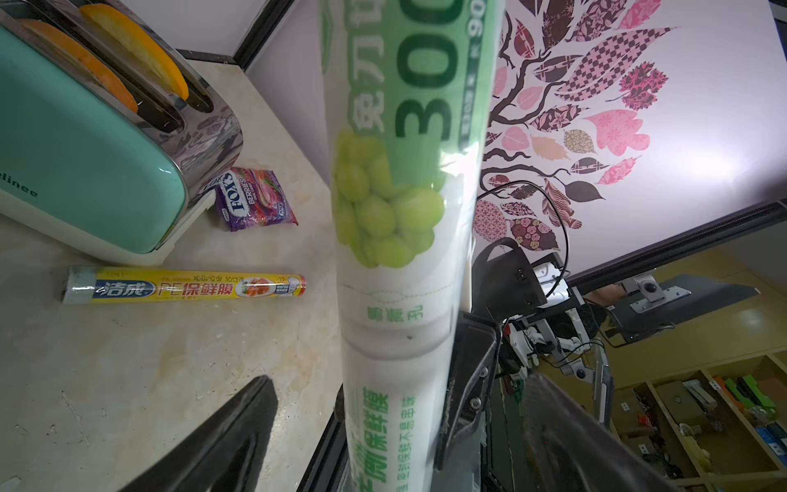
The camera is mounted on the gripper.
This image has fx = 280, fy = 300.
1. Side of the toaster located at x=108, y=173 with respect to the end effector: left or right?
Left
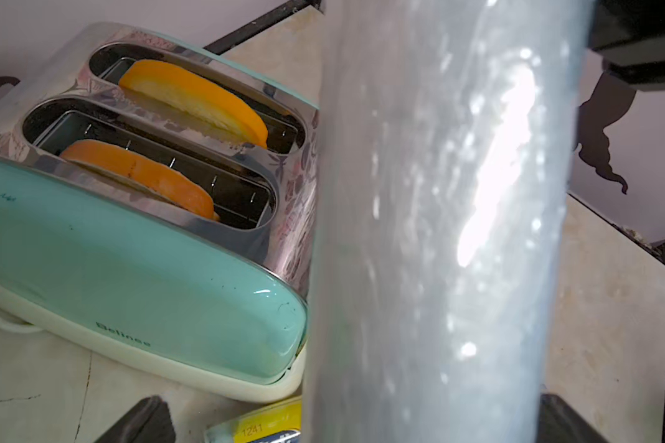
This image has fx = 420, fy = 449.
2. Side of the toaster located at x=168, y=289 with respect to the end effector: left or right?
Left
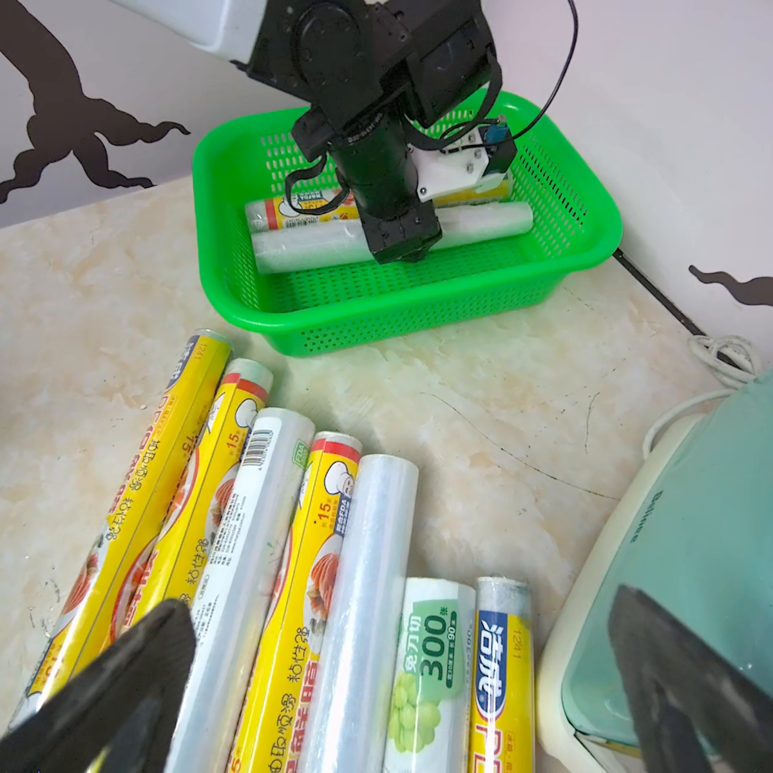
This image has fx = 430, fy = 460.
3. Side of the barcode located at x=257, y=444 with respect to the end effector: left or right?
Left
